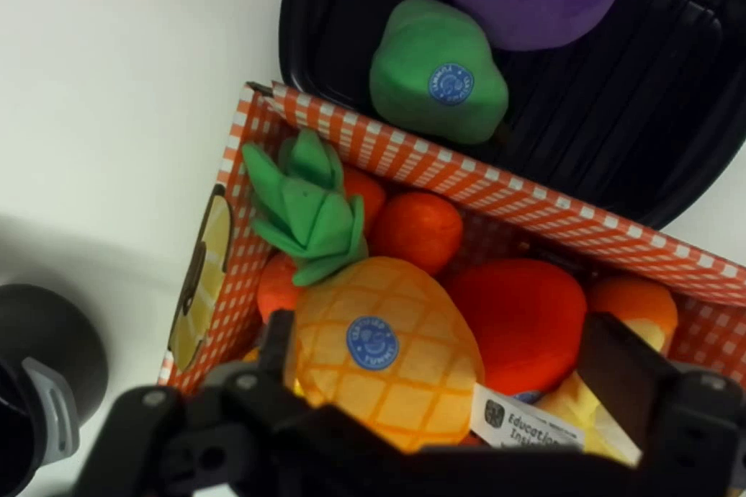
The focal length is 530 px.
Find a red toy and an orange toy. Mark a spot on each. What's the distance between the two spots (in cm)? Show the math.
Red toy: at (518, 324), depth ~ 26.0 cm
Orange toy: at (392, 353), depth ~ 21.2 cm
Offset across the image ~ 6.8 cm
Depth offset = 26.0 - 21.2 = 4.8 cm
Distance = sqrt(offset across the image**2 + depth offset**2) = sqrt(6.8**2 + 4.8**2) = 8.3 cm
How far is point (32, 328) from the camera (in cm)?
30.5
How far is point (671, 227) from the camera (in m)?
0.326
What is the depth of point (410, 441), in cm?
20.8
